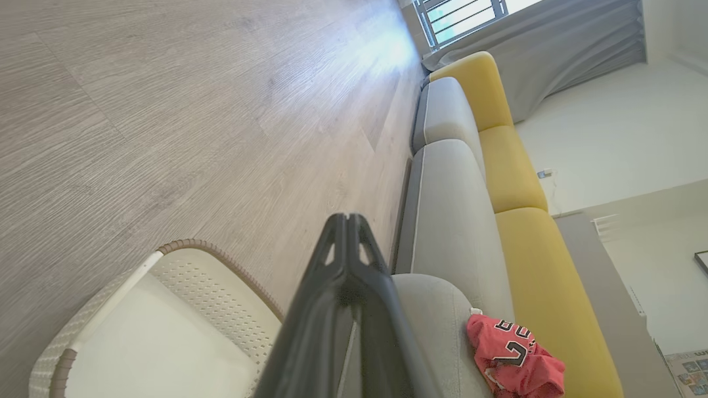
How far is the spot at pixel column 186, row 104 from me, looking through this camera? 0.62 meters
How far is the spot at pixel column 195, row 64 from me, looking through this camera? 0.67 meters
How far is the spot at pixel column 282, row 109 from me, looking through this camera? 0.91 meters
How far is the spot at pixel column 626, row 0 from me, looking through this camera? 2.84 meters
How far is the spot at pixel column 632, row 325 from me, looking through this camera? 1.49 meters
